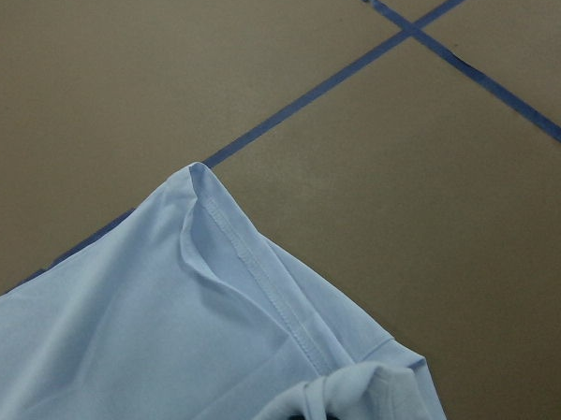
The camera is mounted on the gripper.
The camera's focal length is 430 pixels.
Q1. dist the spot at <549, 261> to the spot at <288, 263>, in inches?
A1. 6.1

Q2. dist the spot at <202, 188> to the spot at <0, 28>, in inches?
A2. 13.5

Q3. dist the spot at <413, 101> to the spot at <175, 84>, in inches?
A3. 7.9

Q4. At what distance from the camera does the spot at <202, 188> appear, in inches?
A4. 12.5

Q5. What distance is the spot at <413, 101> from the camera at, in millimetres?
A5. 328

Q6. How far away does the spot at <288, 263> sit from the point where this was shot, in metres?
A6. 0.283

